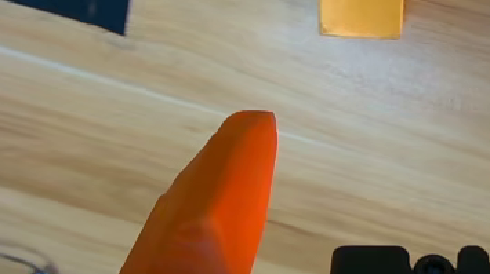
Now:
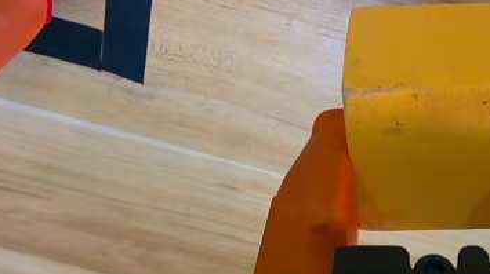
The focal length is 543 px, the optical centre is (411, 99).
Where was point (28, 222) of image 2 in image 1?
[18, 160]
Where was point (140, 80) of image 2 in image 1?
[122, 33]
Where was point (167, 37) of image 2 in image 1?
out of view
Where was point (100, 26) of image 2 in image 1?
out of view
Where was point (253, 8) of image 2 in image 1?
out of view
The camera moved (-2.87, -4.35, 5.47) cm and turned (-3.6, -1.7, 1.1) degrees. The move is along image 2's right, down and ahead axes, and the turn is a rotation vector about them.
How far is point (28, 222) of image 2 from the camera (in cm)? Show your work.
In image 1: (18, 160)
Lens distortion: too large to triangulate
Depth ≈ 28.0 cm
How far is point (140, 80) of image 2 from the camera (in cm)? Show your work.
In image 1: (122, 33)
Lens distortion: small
Corrected for the turn = (122, 33) rotated by (3.6, 1.7, -1.1) degrees = (138, 5)
Parallax in y = 5 - 80 = -75 px
Pixels from centre = 5 - 99 = -94 px
Depth = (focal length * move down - pixels from centre * move ahead) / parallax = (543 * (-4.35) - (-94) * 5.47) / (-75) = (-2362.05 - (-514.18)) / (-75) = -1847.87 / (-75) = 24.6 cm
